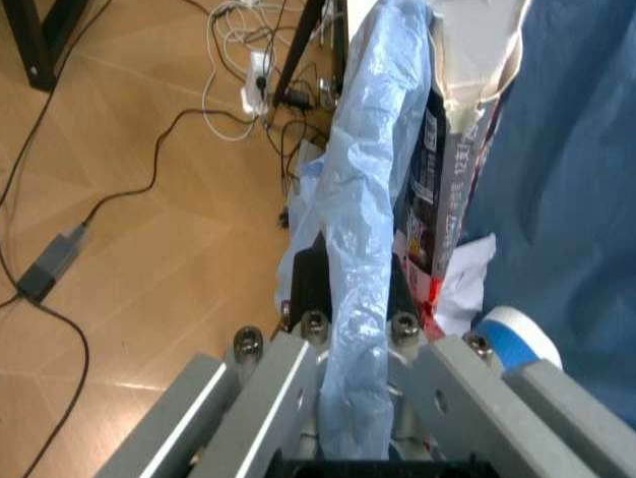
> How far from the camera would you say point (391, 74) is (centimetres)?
9.2
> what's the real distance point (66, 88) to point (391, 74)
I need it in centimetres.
125.4
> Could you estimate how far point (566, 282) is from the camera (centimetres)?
20.2
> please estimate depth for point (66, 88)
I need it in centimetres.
100.6
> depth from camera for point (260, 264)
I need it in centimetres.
102.9
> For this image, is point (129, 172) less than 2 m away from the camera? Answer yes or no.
Yes.
